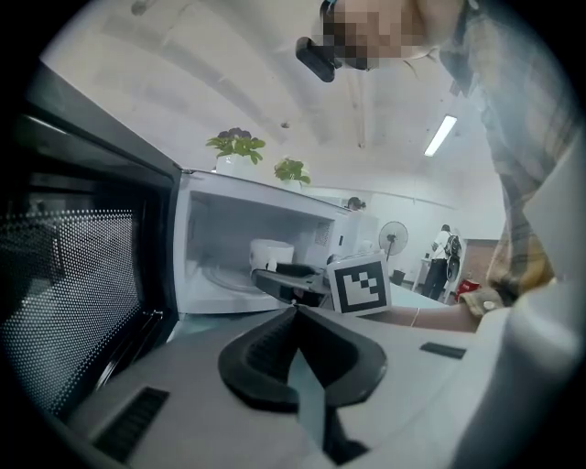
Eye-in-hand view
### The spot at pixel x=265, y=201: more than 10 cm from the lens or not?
Yes.

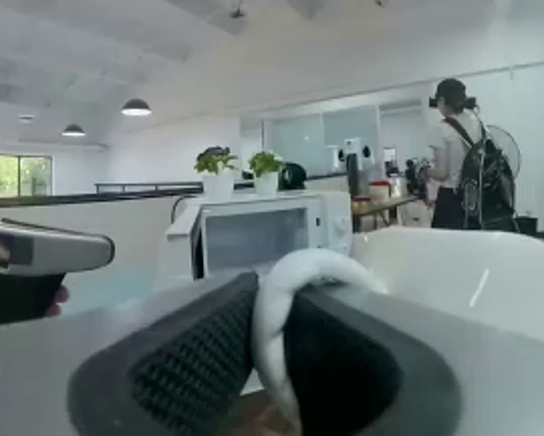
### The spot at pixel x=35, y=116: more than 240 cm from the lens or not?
Yes.

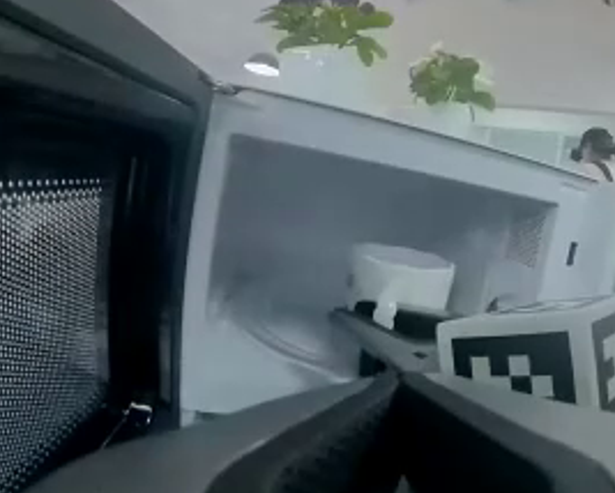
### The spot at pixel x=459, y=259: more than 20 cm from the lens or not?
Yes.

